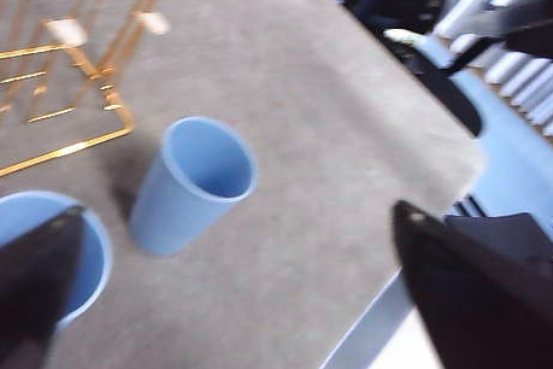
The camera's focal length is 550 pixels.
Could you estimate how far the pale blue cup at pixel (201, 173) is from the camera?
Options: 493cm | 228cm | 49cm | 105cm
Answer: 49cm
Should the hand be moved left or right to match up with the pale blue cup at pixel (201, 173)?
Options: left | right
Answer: left
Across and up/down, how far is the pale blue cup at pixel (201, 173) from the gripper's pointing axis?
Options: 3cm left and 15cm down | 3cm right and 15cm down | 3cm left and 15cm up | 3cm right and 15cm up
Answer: 3cm left and 15cm down
